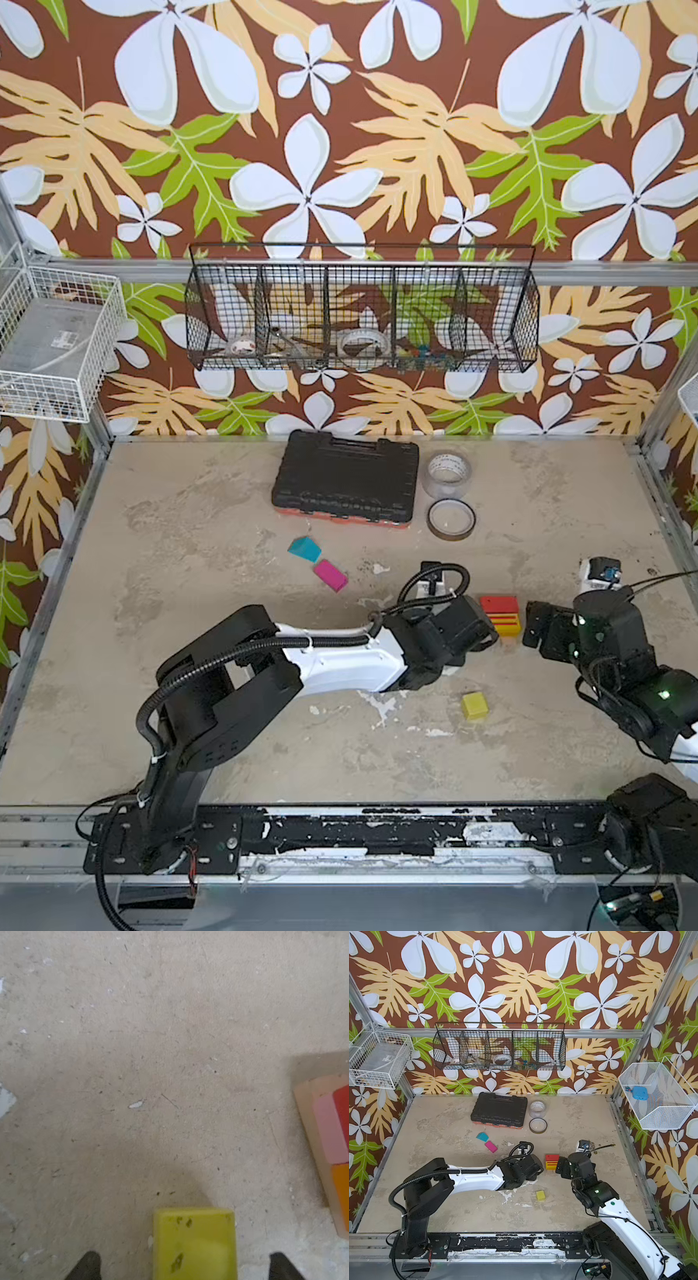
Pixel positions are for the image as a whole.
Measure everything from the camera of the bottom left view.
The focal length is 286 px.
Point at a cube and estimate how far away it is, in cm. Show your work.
Location: (195, 1259)
Opposite edges: (152, 1259), (237, 1257)
Size in the image = sqrt((237 - 152)^2 + (1259 - 1257)^2) = 85 px
Physical size ≈ 3.1 cm
Depth = focal length * physical size / size in the image = 286 * 3.1 / 85 = 10.4 cm
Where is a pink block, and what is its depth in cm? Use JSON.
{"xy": [329, 1130], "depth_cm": 13.2}
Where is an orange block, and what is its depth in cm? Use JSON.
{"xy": [347, 1199], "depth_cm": 12.7}
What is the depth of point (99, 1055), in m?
0.145
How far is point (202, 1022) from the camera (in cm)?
16.0
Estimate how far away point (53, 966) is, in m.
0.152
